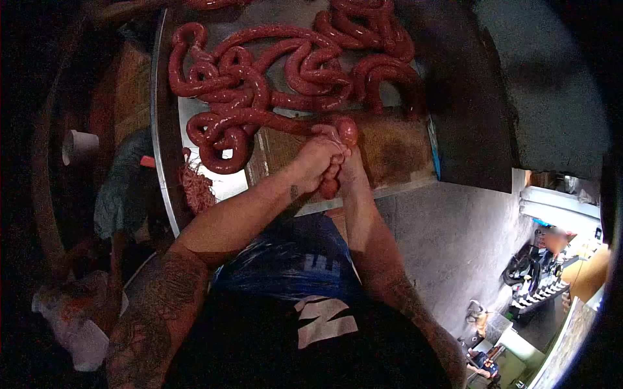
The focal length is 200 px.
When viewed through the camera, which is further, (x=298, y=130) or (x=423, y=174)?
(x=423, y=174)

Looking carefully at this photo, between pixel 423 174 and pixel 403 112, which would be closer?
pixel 403 112

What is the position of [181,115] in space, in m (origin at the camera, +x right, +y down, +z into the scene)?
(-0.366, -0.233, 0.435)

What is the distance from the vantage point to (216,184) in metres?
0.491

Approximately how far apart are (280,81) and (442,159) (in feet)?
1.908

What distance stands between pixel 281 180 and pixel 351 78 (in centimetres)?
38.4

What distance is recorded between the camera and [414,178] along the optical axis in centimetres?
57.6

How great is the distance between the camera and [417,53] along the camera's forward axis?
1.553ft

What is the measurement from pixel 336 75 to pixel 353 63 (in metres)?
0.071

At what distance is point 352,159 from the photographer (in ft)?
1.294

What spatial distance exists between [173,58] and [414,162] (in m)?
0.840

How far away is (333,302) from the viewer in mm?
222

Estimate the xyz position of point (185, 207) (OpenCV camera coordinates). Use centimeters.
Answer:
(-34.5, 2.3, 46.4)

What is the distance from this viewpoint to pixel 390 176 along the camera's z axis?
56.2cm

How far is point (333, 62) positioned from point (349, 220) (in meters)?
0.434

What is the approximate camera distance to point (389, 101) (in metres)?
0.508

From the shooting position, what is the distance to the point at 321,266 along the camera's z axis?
32.0cm

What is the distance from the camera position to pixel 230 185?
1.635 ft

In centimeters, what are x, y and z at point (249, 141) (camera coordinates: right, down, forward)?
(-15.9, -14.5, 47.3)

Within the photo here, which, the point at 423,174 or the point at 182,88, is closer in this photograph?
the point at 182,88

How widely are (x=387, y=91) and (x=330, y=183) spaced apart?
14.17 inches
